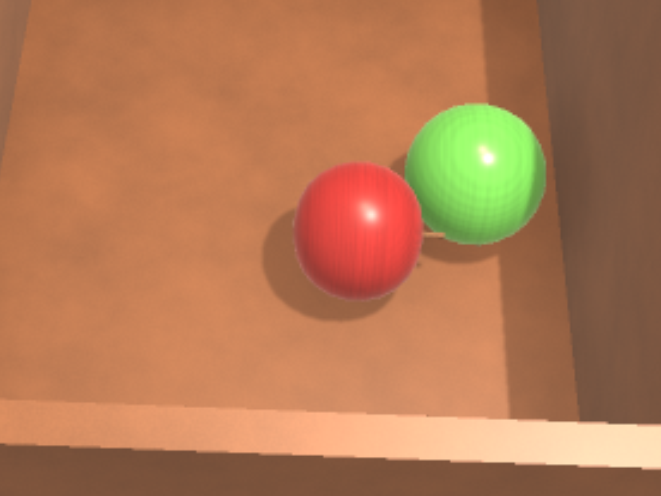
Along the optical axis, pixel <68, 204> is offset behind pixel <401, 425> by 29.6 centimeters.
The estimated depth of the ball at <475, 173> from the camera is 62.6 centimeters.
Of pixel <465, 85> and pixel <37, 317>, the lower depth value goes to pixel <37, 317>.
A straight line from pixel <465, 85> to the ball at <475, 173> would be 12.0 centimeters long.
